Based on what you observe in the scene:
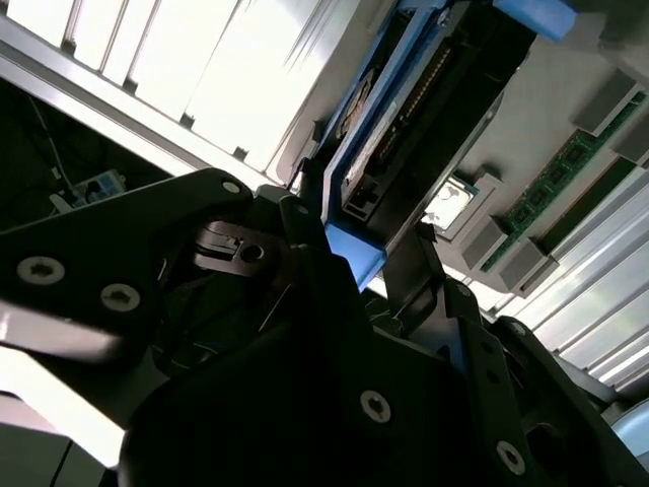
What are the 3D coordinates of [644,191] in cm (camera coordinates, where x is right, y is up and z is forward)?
(22.3, 3.5, 27.5)

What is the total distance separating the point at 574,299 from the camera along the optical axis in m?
0.323

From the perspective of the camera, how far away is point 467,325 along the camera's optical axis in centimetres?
9.8

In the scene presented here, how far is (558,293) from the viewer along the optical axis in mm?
320

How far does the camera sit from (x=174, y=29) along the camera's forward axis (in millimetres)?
235

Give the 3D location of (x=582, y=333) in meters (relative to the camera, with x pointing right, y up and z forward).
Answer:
(0.223, -0.079, 0.340)

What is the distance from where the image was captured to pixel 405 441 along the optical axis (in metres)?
0.067

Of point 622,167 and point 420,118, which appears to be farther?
point 622,167

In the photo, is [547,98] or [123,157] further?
[123,157]

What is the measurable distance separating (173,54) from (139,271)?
21.6 cm

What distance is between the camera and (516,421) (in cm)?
7.7

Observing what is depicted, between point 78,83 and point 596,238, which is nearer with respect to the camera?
point 78,83

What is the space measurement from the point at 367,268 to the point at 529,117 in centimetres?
18.1

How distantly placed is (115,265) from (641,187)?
1.085 ft

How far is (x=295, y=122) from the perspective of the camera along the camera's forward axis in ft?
0.848

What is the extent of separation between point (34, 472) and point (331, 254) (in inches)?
64.58

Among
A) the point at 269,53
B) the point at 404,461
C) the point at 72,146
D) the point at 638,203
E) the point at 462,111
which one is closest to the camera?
the point at 404,461

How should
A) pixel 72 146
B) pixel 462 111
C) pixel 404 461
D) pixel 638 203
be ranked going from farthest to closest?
pixel 72 146 > pixel 638 203 > pixel 462 111 > pixel 404 461

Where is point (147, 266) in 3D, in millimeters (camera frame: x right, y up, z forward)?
(-32, -4, 72)

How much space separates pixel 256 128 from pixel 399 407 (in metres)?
0.228

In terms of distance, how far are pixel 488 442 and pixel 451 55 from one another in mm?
96

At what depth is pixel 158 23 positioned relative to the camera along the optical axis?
233mm

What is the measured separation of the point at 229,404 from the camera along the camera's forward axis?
0.204 feet
